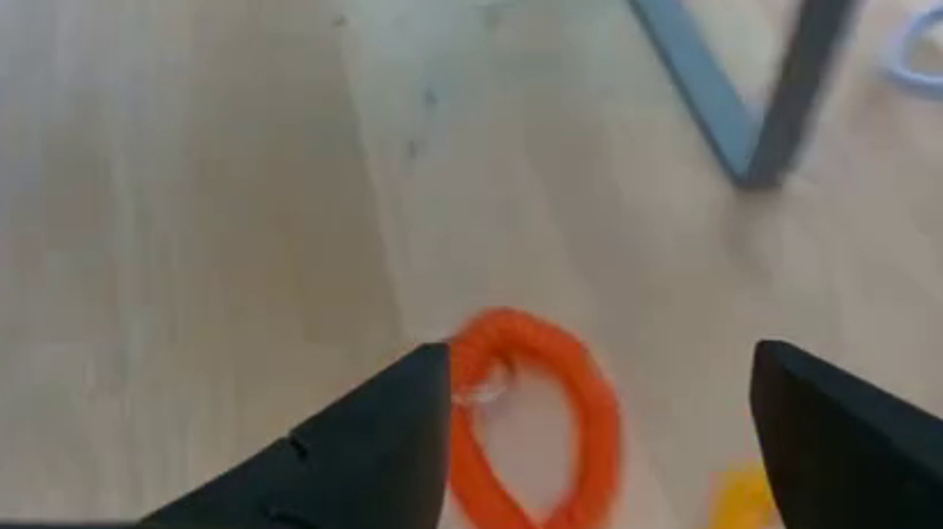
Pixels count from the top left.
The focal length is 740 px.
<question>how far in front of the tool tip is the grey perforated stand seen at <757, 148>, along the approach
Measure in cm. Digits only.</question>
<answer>9.3</answer>
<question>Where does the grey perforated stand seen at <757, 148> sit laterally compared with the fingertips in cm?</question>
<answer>4.9 right</answer>
